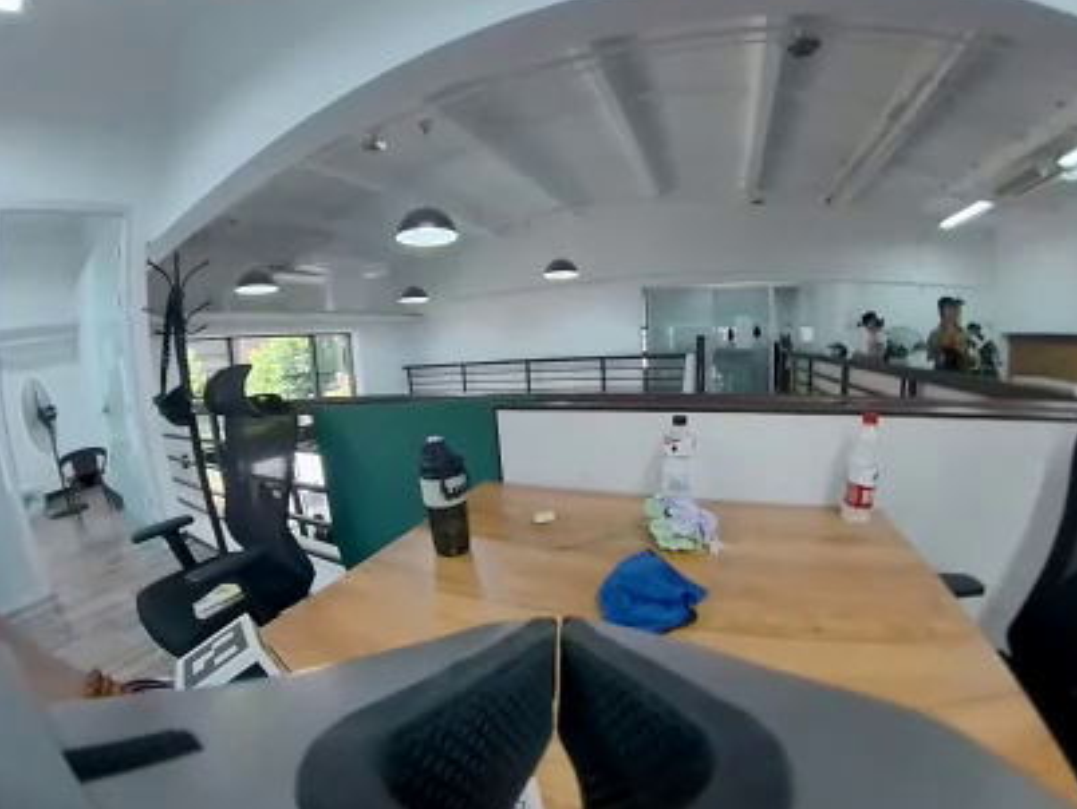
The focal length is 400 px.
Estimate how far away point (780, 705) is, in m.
0.060
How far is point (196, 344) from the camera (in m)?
4.433
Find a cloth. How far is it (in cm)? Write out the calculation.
Pixel: (644, 593)
Opposite edges: (612, 573), (682, 623)
Span in pixels = sqrt((682 - 612)**2 + (623 - 573)**2) = 86 px
Real span ~ 11.5 cm
Distance = focal length * real span / span in pixels = 400 * 11.5 / 86 = 53.5 cm
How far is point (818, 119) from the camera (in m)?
3.065
